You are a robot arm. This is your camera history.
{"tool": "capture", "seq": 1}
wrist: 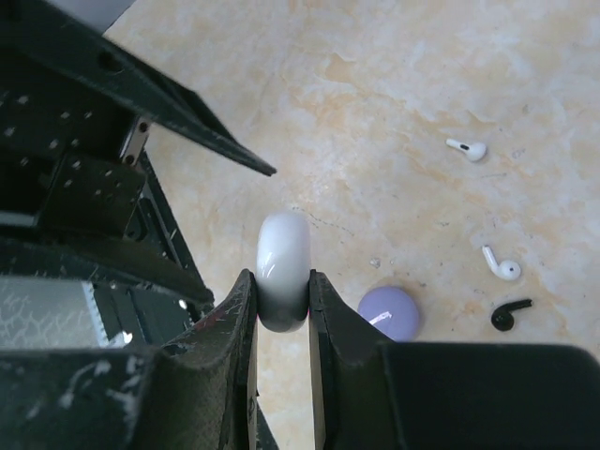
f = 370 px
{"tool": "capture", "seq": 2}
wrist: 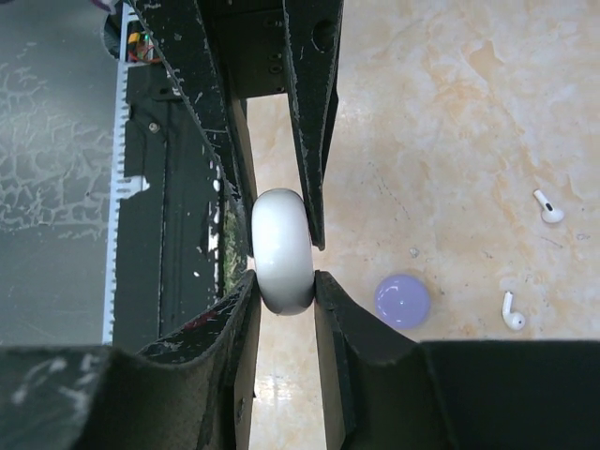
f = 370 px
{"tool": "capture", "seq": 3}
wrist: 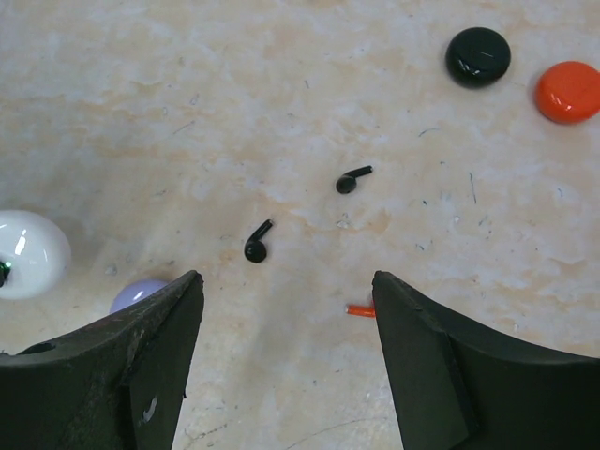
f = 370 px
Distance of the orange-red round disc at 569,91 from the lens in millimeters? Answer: 272 mm.
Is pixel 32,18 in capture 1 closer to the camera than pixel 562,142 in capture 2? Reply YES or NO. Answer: YES.
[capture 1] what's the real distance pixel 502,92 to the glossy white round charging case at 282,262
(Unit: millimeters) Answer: 284 mm.
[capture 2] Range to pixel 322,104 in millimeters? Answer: 124 mm.
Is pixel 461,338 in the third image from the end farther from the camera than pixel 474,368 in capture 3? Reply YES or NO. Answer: YES.
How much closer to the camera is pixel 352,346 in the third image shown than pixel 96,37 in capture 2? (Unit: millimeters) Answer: 189 mm.
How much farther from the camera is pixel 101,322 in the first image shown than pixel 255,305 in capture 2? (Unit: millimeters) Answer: 310 mm.
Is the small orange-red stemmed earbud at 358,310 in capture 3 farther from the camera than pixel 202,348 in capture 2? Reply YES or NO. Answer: YES.
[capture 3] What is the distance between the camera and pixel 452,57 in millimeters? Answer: 287 mm.
